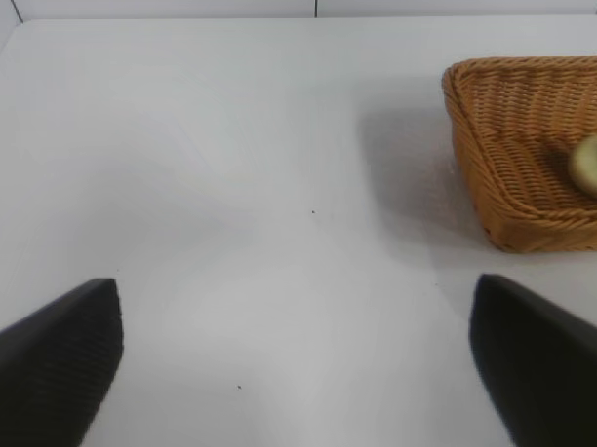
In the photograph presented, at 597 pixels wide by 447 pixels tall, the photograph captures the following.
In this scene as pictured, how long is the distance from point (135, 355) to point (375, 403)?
0.176 metres

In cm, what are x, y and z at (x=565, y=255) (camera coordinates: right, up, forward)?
(22.8, -2.7, 43.3)

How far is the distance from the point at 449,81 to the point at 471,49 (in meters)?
0.208

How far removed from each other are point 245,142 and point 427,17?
1.111 feet

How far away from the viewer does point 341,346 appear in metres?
0.381

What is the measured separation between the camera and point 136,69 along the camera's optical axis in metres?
0.591

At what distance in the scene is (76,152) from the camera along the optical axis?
50.5 centimetres

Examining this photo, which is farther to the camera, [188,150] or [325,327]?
[188,150]

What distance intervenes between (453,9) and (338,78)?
231mm

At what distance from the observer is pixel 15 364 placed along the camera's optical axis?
0.271 ft

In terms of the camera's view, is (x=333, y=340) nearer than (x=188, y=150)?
Yes

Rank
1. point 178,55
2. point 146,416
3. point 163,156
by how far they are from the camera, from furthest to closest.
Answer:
point 178,55, point 163,156, point 146,416

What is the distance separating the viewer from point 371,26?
25.81 inches

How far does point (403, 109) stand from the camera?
552 millimetres

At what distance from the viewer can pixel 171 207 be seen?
46.3cm

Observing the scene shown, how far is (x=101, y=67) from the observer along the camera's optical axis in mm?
593

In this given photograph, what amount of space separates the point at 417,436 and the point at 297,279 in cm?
14.6

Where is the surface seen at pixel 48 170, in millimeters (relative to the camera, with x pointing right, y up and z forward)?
(-241, 51, 489)

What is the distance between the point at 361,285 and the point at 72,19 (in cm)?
52.9

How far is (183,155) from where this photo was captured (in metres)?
0.505

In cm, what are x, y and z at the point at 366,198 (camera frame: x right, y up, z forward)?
(6.4, 2.4, 47.2)

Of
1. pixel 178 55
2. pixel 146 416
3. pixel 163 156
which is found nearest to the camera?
pixel 146 416
